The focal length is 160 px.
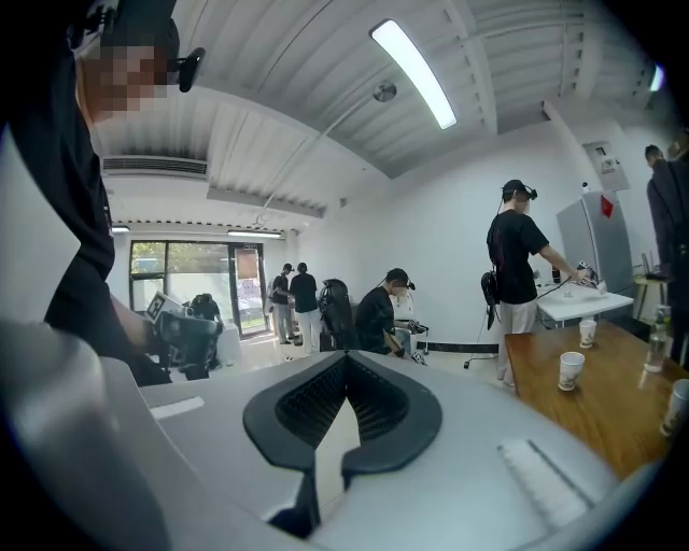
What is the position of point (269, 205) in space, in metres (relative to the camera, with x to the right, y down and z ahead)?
(-1.444, -1.231, 2.711)

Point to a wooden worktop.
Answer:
(580, 424)

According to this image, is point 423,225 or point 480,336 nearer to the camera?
point 480,336

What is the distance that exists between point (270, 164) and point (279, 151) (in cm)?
27.4

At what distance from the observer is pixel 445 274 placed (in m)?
1.924

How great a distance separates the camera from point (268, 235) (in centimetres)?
336.4

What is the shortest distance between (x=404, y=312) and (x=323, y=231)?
8.191 ft

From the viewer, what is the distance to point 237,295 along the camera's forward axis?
3670 mm

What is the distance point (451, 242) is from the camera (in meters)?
1.851

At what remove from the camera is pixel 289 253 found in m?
4.296

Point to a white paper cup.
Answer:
(572, 369)

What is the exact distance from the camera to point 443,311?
1.942 meters

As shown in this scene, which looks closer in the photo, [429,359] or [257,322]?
[429,359]

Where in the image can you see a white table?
(580, 306)

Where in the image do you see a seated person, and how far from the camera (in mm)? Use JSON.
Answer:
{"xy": [379, 315], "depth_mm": 1279}

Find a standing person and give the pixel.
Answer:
(517, 258)

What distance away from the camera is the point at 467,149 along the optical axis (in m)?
1.554

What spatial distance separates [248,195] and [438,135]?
309.7 cm

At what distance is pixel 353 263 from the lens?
3002 millimetres

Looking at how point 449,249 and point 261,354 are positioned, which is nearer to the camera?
point 449,249

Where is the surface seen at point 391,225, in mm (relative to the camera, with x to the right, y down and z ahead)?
(680, -727, 2457)

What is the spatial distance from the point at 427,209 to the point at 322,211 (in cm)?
238.0

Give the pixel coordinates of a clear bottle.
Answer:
(659, 341)
